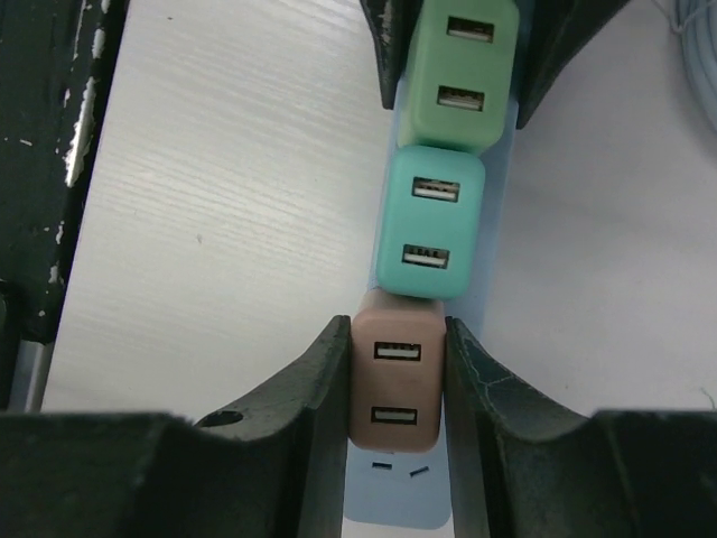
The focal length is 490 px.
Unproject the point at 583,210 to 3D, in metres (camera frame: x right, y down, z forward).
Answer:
(0.101, -0.026, 0.208)

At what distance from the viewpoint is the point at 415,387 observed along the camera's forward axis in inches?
4.93

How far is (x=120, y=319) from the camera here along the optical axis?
0.770ft

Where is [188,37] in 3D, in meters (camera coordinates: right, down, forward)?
(-0.070, -0.097, 0.209)

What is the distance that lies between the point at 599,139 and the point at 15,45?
25.0 cm

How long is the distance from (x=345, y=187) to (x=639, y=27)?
0.463 ft

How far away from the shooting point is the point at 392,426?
0.414 ft

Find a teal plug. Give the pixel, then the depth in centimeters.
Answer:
(429,219), 12.8 centimeters

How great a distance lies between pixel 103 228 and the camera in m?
0.227

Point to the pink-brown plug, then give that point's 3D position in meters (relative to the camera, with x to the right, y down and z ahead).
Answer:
[399,377], at (0.011, 0.028, 0.125)

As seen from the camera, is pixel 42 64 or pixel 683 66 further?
pixel 42 64

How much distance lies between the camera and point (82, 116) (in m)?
0.217

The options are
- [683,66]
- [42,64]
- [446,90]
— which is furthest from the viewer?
[42,64]

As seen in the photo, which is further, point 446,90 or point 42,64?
point 42,64

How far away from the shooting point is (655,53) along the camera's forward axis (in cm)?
19.4

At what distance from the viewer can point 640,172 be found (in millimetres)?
203

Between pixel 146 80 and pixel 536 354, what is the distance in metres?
0.211

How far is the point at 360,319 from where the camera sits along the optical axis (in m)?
0.126

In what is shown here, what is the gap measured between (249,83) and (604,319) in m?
0.191
